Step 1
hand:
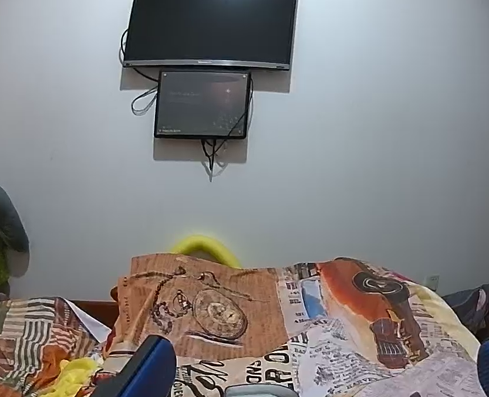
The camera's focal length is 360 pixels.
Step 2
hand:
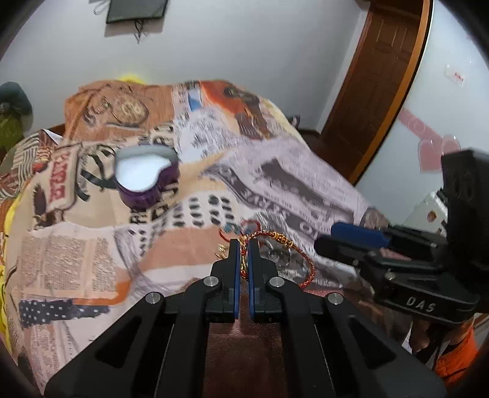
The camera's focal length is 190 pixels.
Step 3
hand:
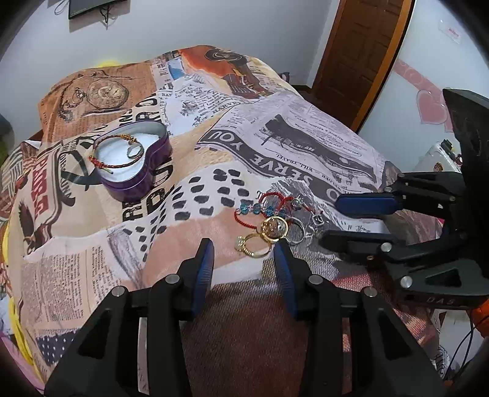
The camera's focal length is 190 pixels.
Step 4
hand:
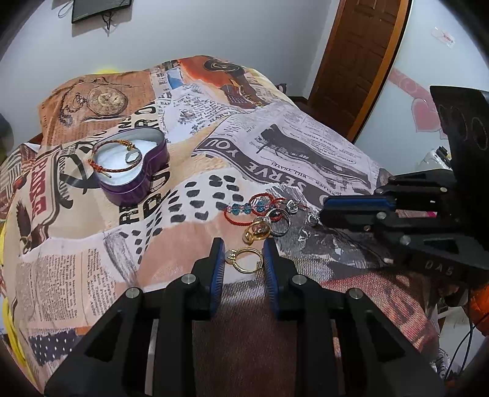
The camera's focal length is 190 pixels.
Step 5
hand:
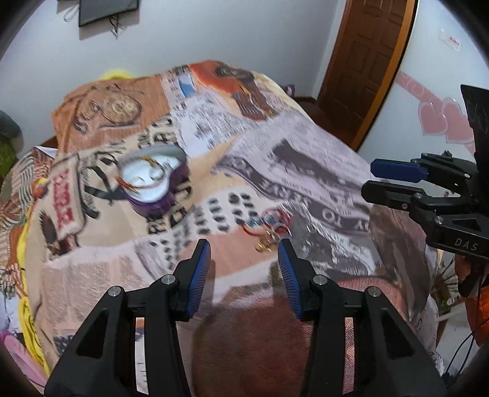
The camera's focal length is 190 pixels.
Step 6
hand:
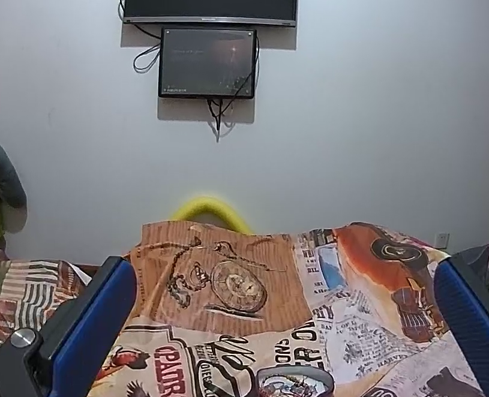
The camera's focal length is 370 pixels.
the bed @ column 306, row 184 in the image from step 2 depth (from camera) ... 0.3 m
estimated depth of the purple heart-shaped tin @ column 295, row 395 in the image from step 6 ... 0.4 m
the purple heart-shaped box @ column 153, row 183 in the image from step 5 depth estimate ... 0.2 m
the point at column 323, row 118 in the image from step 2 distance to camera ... 2.0 m
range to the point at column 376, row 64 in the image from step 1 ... 1.6 m
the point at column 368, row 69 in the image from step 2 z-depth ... 1.3 m
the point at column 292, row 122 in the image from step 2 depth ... 1.5 m
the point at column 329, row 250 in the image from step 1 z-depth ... 1.7 m
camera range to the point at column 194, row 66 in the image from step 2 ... 1.1 m
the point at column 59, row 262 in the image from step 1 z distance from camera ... 1.6 m
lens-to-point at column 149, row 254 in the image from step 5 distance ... 0.2 m
